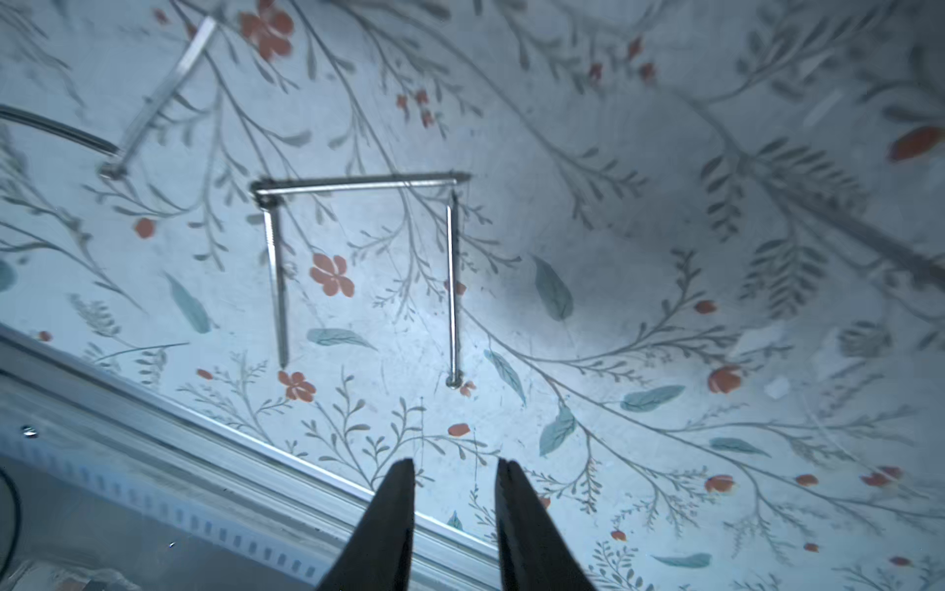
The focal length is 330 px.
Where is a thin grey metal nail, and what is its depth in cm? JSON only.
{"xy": [454, 380], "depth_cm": 14.3}
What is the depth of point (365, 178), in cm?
11.3
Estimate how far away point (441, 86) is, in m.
0.098
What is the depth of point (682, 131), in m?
0.094
